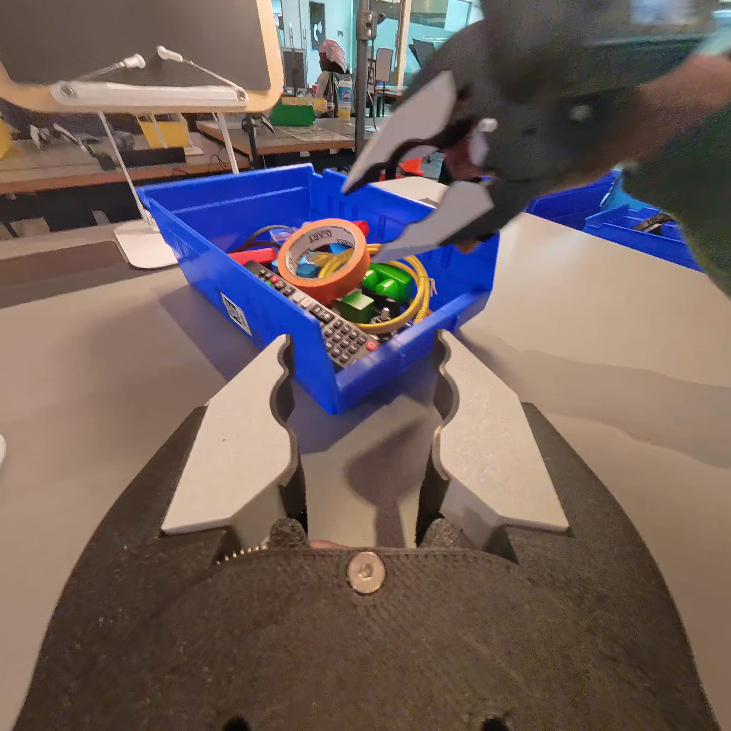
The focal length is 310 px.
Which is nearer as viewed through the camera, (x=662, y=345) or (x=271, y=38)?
(x=662, y=345)

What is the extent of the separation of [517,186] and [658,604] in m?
0.190

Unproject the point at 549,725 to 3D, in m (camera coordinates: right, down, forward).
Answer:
(0.022, 0.043, 0.037)

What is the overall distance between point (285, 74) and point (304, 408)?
4.108 m

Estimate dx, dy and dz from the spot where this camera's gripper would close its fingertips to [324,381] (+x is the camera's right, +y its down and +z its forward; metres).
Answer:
(-0.028, 0.027, 0.051)

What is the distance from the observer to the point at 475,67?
162 mm

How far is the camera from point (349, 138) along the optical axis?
1753 millimetres

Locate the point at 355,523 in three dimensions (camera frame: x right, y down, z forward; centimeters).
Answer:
(-0.6, 9.7, 18.9)

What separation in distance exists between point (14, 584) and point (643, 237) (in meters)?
0.846

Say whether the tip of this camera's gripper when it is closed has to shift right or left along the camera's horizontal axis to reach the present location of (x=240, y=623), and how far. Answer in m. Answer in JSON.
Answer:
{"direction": "left", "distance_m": 0.019}

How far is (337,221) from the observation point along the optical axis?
13.46 inches

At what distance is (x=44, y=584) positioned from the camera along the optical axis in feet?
0.520

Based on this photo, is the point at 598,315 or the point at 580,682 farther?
the point at 598,315

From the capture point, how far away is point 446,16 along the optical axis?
4654 millimetres

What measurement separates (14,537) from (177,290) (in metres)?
0.262

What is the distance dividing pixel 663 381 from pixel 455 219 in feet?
0.892

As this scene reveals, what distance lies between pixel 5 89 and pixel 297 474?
1.774ft

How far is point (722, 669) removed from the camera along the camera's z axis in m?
0.152

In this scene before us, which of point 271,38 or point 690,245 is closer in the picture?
point 690,245

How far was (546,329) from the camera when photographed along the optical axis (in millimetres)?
346

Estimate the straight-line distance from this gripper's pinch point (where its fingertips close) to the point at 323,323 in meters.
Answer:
0.124

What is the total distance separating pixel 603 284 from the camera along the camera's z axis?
1.405 ft

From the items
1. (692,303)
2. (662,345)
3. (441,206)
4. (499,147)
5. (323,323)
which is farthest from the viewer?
(692,303)

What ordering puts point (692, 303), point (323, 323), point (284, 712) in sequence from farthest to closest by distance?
point (692, 303) > point (323, 323) > point (284, 712)

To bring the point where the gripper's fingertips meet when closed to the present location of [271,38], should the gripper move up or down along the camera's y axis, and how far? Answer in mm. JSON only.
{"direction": "up", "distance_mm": 433}

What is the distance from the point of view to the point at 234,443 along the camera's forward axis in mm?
78

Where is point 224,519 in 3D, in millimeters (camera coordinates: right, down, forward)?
(-28, 31, 62)
